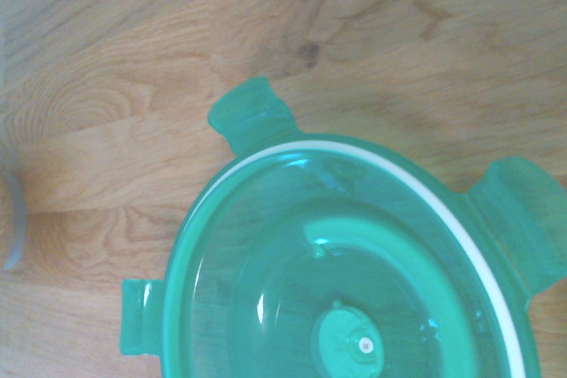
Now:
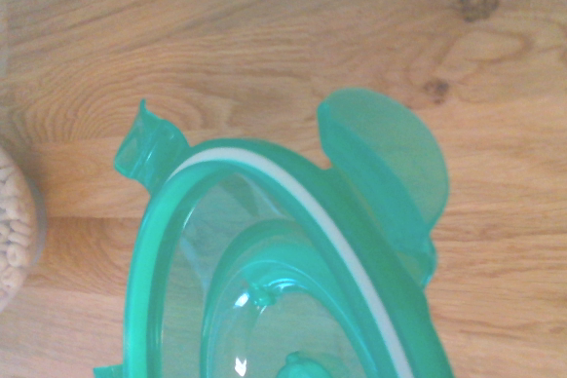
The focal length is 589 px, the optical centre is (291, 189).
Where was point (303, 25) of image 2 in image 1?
[204, 4]
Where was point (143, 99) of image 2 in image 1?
[90, 94]
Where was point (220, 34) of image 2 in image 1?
[145, 23]
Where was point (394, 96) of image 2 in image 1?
[275, 65]
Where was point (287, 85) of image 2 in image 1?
[194, 65]
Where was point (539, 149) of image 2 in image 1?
[398, 105]
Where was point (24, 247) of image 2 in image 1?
out of view
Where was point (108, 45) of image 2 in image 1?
[68, 47]
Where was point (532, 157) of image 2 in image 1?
[392, 114]
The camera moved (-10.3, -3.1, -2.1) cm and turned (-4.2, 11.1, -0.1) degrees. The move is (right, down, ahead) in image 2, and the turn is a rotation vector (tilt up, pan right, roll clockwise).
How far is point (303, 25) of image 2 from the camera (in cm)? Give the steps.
In image 1: (204, 4)
Lens distortion: small
With the camera's turn undone = (204, 4) rotated by (4.2, -11.1, 0.1) degrees = (79, -56)
Shift in x = 79 - 303 = -224 px
Pixels from centre = 79 - 291 = -212 px
Depth = (focal length * move right - pixels from centre * move ahead) / shift = (589 * (-10.3) - (-212) * (-2.1)) / (-224) = (-6066.7 - 445.2) / (-224) = -6511.9 / (-224) = 29.1 cm
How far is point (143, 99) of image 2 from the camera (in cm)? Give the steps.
In image 1: (90, 94)
Lens distortion: small
With the camera's turn undone = (90, 94) rotated by (4.2, -11.1, 0.1) degrees = (-53, 37)
Shift in x = -53 - 143 = -196 px
Pixels from centre = -53 - 291 = -344 px
Depth = (focal length * move right - pixels from centre * move ahead) / shift = (589 * (-10.3) - (-344) * (-2.1)) / (-196) = (-6066.7 - 722.4) / (-196) = -6789.1 / (-196) = 34.6 cm
